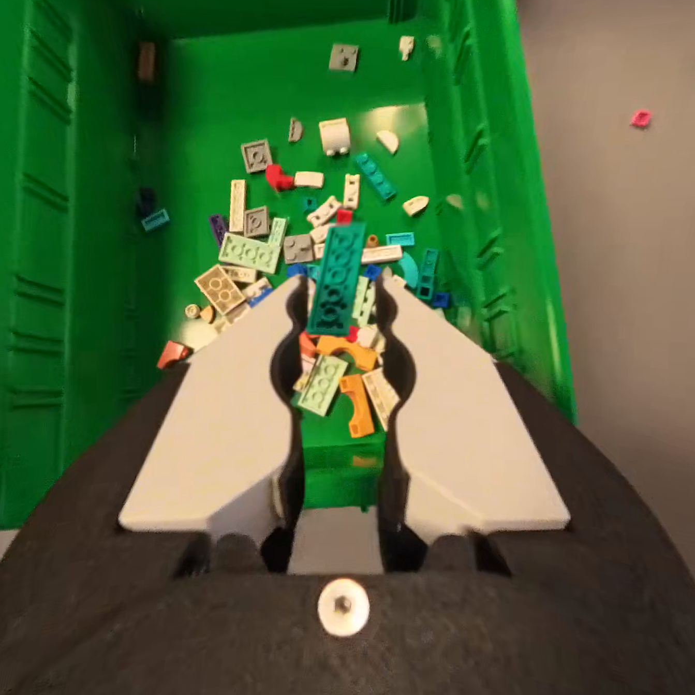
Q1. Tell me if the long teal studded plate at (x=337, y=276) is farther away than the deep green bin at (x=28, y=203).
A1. nope

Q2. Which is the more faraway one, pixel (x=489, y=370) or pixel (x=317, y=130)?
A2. pixel (x=317, y=130)

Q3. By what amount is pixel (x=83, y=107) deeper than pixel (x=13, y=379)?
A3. 43 mm

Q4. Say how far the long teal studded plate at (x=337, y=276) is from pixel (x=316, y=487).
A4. 87 mm

